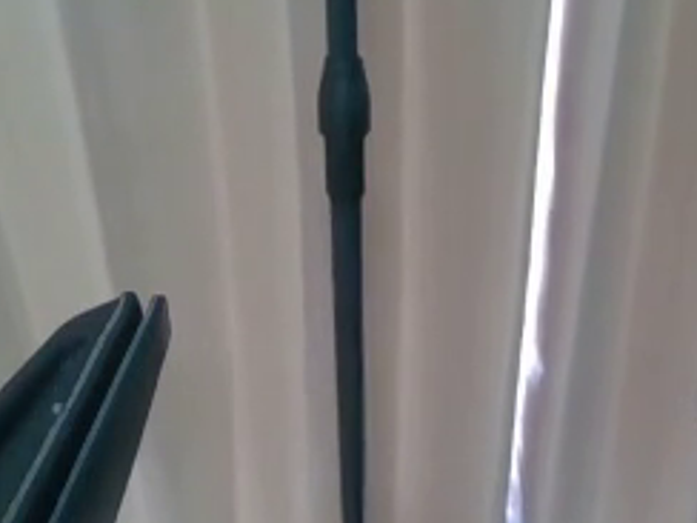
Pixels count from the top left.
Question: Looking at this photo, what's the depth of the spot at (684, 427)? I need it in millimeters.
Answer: 966 millimeters.

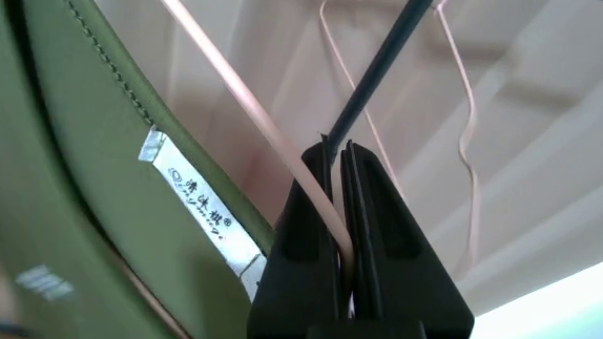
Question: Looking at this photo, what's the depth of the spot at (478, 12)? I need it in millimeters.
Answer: 474 millimeters.

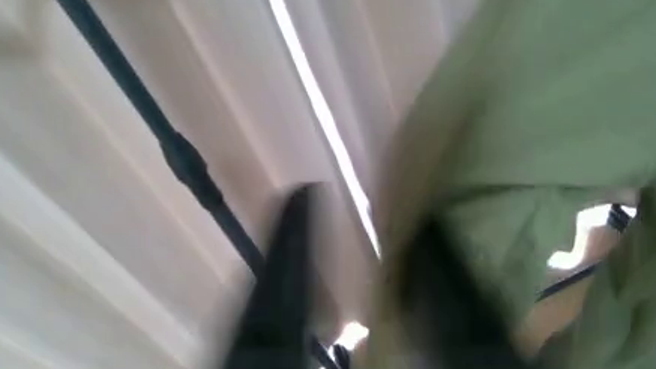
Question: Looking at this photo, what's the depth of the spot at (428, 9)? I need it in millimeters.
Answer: 677 millimeters.

